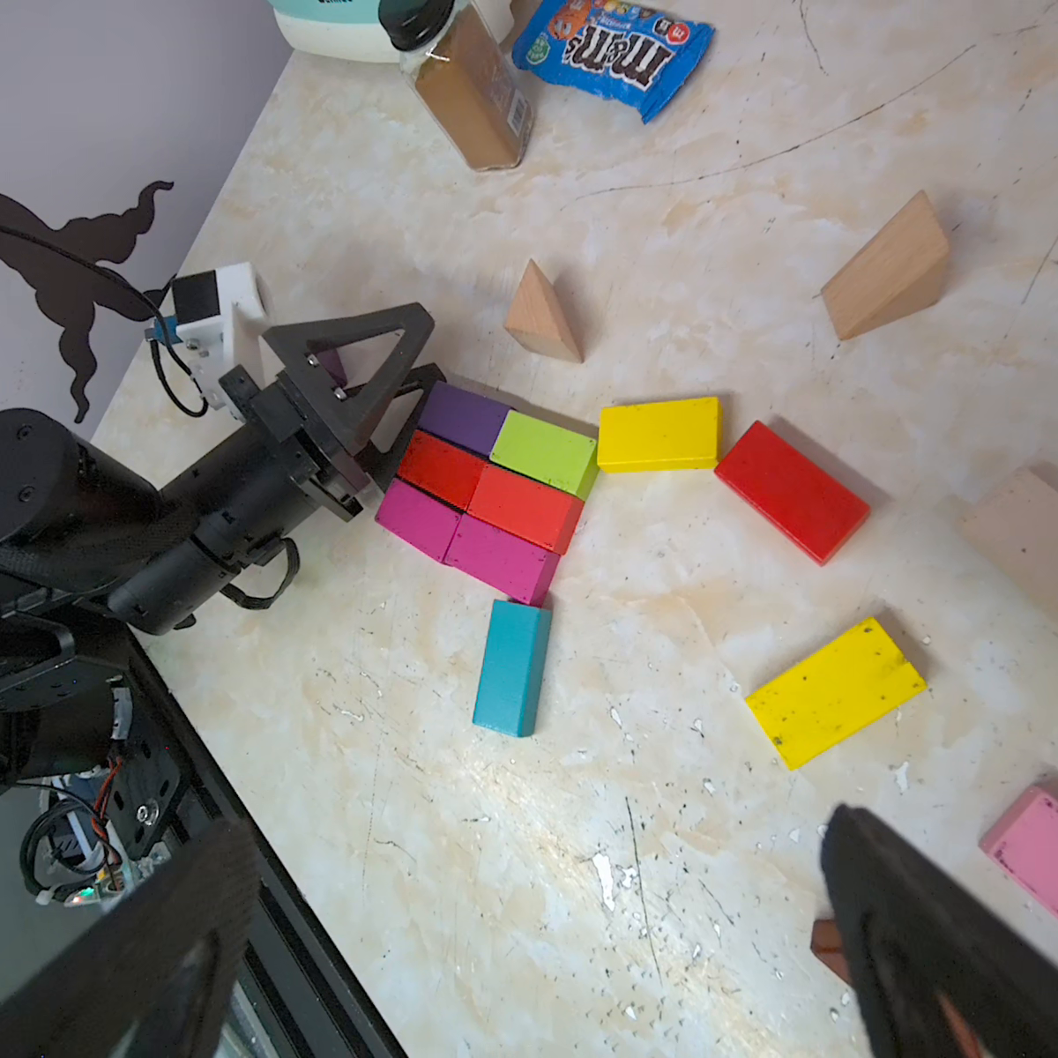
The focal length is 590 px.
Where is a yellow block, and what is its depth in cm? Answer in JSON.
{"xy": [853, 681], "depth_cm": 23.6}
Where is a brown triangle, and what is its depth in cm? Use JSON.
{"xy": [889, 280], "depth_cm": 25.5}
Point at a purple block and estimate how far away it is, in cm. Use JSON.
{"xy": [460, 416], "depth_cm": 35.8}
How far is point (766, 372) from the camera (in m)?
0.295
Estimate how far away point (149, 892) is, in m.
0.076
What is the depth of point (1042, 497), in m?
0.222
